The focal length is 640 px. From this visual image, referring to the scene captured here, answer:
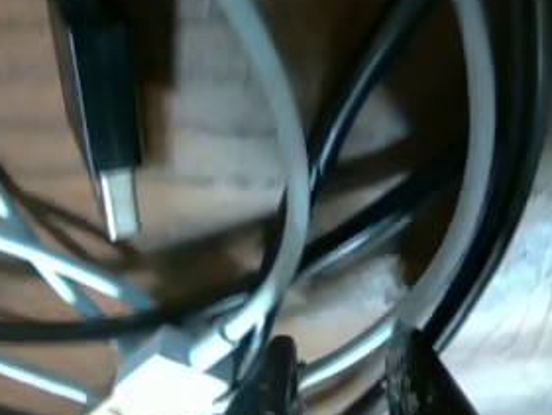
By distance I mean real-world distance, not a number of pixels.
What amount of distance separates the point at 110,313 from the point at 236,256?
0.03m

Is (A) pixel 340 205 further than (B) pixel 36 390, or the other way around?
(B) pixel 36 390

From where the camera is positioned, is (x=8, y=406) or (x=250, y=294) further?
(x=8, y=406)

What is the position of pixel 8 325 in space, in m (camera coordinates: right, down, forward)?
(-0.051, 0.022, 0.129)

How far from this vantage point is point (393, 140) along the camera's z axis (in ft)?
0.28

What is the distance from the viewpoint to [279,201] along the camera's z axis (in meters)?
0.10

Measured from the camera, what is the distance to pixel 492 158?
3.13 inches

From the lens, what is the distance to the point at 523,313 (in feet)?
0.32

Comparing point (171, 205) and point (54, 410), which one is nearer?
point (171, 205)

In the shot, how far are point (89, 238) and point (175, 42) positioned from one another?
43mm

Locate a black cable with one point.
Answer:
(543, 42)

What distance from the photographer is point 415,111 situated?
0.269 ft

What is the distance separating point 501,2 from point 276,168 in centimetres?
3.9

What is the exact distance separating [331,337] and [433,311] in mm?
24

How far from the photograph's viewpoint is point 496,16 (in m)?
0.07

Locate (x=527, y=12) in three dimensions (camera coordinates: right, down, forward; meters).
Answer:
(0.028, -0.022, 0.067)

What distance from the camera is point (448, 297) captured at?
91mm

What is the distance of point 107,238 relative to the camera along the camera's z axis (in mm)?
112
